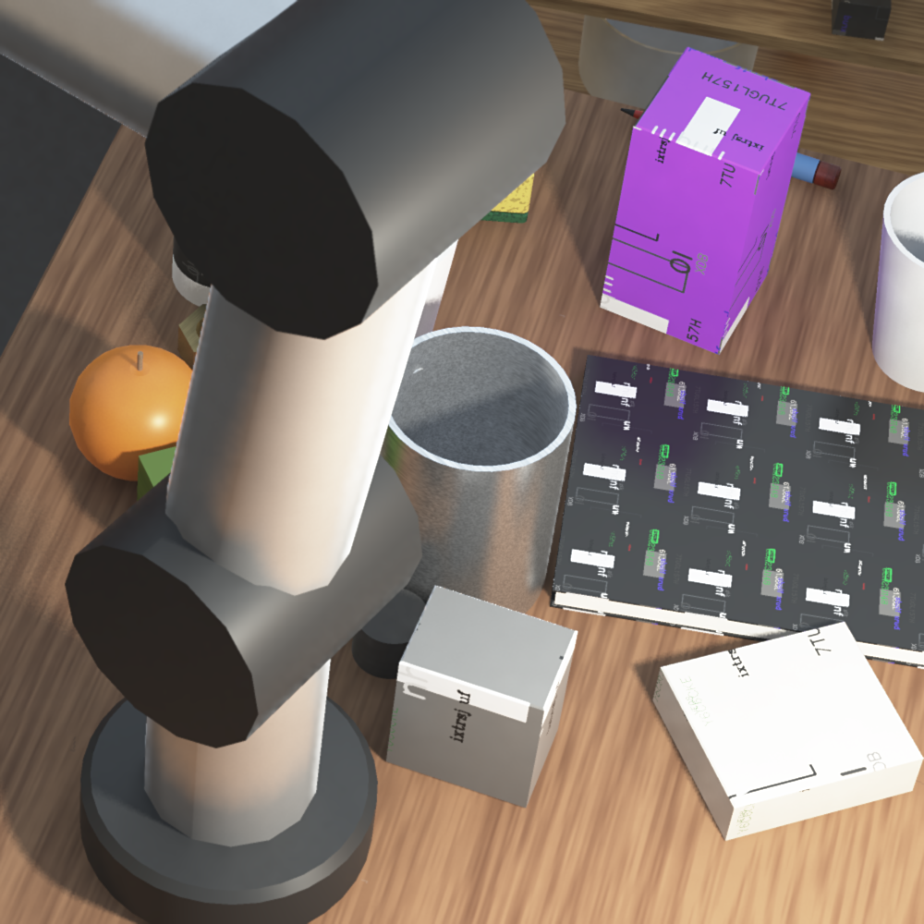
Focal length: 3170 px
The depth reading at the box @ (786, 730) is 4.4 feet.
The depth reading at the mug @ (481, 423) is 4.6 feet.
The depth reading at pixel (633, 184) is 4.9 feet.
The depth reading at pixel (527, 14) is 3.3 feet.
